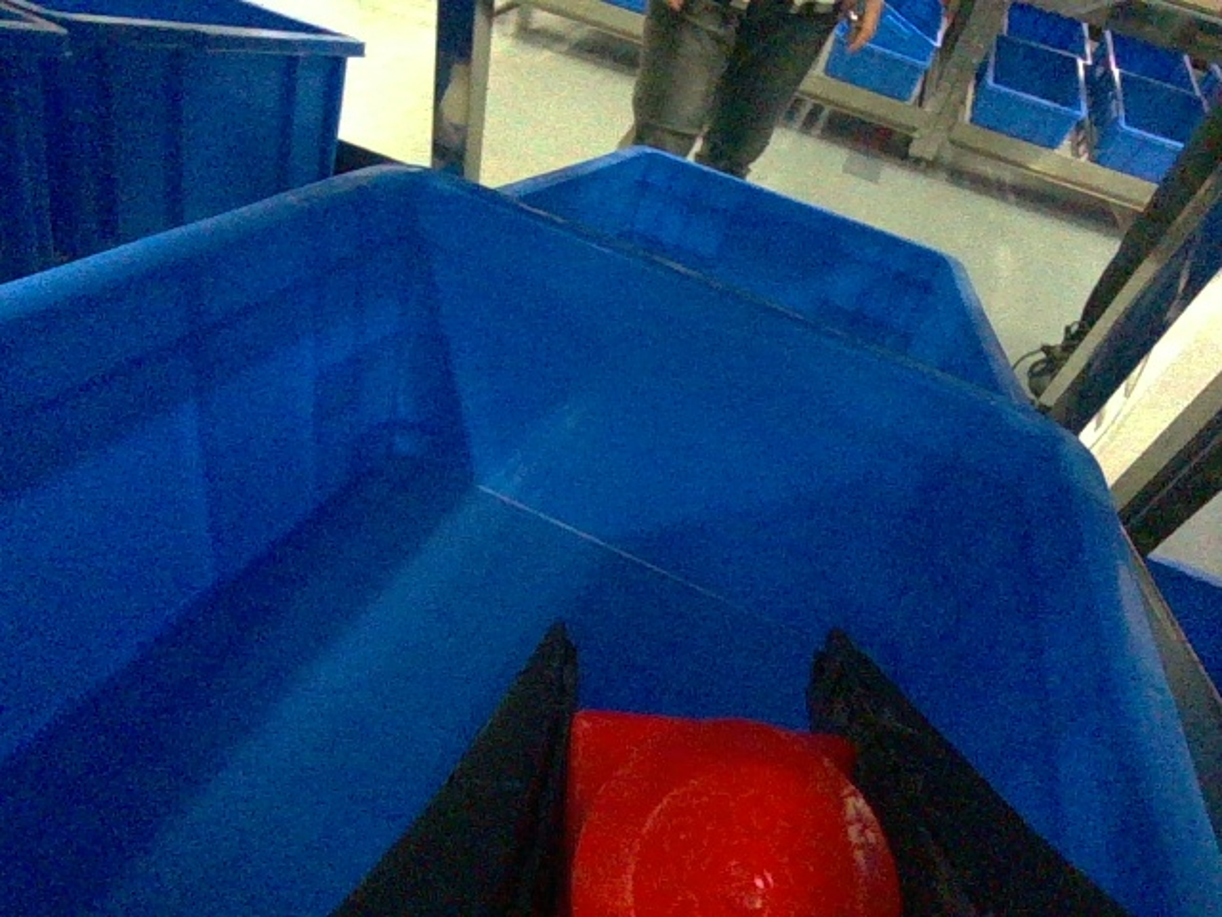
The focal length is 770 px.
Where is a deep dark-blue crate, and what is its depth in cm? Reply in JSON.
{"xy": [287, 478], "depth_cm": 35.3}
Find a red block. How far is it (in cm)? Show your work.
Pixel: (716, 824)
Edge pixels: (568, 813), (873, 813)
Apparent size = 873 - 568 = 305 px
Actual size ≈ 2.7 cm
Distance from the camera = focal length * actual size / apparent size = 770 * 2.7 / 305 = 6.8 cm
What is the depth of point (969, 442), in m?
0.33
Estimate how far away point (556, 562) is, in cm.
40.9
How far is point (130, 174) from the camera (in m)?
0.59
